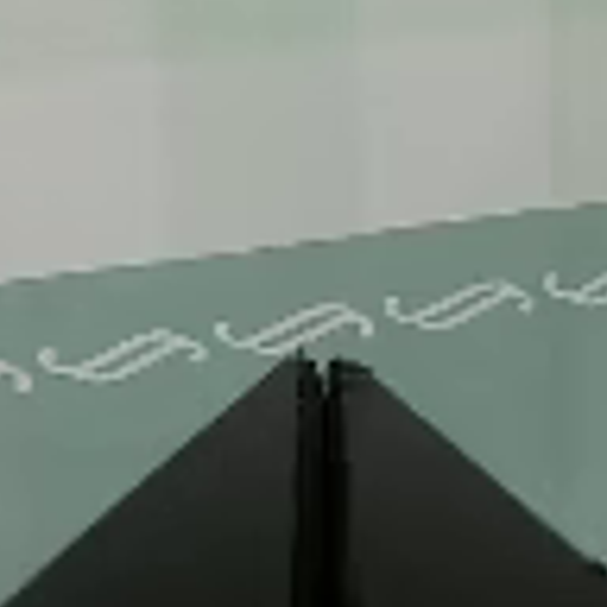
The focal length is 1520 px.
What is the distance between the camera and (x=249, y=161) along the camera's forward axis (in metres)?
0.293

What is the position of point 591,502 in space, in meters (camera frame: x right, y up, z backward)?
(0.063, -0.044, -0.336)

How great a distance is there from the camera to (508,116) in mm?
301

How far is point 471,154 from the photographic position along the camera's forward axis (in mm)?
303

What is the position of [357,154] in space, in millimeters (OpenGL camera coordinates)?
(11, 29, -297)

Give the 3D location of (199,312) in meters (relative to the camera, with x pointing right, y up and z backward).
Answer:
(-0.021, -0.002, -0.302)

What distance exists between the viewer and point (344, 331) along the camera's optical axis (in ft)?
1.017

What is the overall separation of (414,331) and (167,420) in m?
0.053

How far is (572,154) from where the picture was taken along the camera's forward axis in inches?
12.10

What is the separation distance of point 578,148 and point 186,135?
3.17 inches

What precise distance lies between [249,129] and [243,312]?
3.8cm

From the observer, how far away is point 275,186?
29.6 cm

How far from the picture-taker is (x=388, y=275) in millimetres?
308

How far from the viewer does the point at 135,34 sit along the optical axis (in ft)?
0.919

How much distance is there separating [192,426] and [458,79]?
8.8cm

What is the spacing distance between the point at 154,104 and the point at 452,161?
61 mm

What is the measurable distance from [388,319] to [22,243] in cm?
7.5

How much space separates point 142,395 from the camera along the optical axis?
1.001 feet
